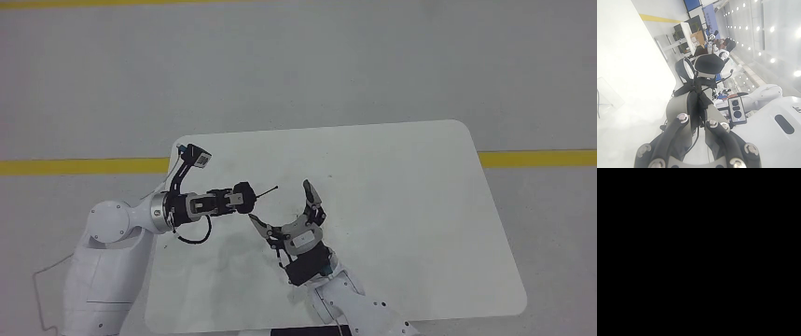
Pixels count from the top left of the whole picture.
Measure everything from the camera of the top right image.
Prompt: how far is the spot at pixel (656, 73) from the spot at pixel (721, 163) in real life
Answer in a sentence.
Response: It's about 0.63 metres.

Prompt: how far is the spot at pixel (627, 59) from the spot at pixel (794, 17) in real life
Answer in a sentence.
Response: It's about 5.39 metres.

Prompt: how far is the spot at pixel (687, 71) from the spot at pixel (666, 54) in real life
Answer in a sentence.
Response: It's about 0.53 metres.

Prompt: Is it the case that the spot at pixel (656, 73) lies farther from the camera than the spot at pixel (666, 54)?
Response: Nope

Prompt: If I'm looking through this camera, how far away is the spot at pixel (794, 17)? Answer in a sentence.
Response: The camera is 3.88 metres from the spot at pixel (794, 17).

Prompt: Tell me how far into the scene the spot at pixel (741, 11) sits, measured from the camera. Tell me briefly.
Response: Depth: 6.34 metres.

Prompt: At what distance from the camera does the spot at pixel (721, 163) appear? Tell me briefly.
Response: Roughly 0.06 metres from the viewpoint.

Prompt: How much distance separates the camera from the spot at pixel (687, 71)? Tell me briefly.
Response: 2.38 metres.

